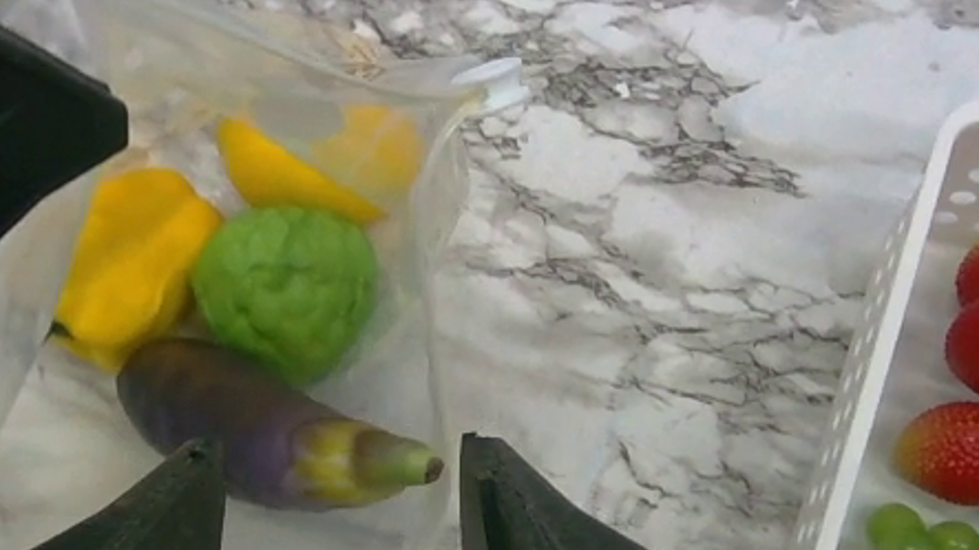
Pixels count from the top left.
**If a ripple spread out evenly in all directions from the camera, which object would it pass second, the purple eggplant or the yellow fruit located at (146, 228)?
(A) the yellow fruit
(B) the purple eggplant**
A

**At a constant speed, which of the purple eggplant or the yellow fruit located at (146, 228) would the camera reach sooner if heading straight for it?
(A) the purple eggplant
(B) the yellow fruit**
A

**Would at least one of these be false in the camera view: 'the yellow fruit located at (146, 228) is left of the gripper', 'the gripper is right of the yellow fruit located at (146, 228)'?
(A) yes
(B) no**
B

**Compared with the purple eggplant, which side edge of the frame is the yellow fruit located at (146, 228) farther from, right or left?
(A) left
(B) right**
B

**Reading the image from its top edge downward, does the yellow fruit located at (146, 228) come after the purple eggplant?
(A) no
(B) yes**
A

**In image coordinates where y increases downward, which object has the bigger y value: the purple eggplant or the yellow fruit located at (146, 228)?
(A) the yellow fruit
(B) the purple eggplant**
B

